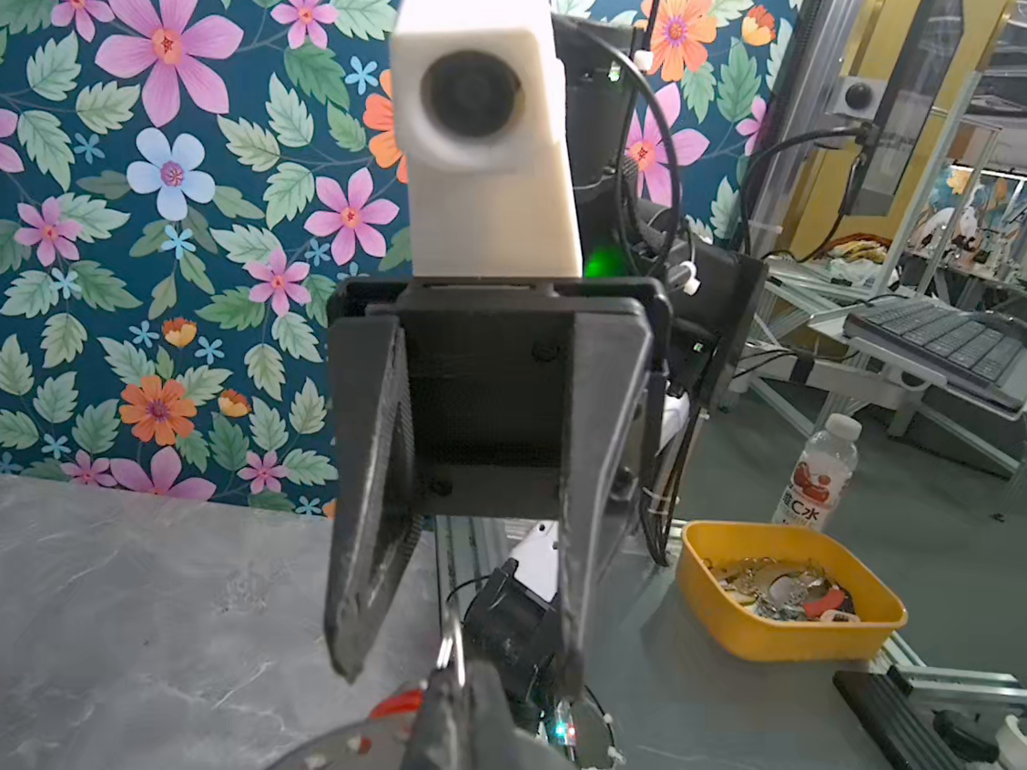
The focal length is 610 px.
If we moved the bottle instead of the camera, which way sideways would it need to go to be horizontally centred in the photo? left
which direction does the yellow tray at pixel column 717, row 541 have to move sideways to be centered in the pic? left
